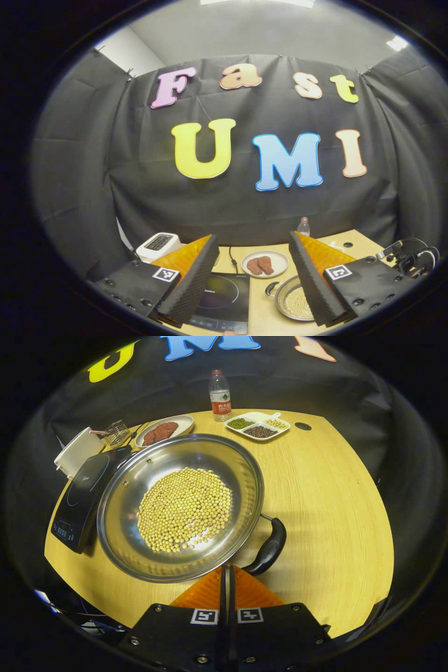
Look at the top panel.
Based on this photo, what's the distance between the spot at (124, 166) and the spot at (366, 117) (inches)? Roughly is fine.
They're about 63 inches apart.
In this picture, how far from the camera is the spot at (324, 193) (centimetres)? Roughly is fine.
About 62 centimetres.
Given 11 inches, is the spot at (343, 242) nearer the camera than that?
No.
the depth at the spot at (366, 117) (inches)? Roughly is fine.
That's 23 inches.
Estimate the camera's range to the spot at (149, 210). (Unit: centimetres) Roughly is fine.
It's about 78 centimetres away.
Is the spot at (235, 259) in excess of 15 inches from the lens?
Yes.
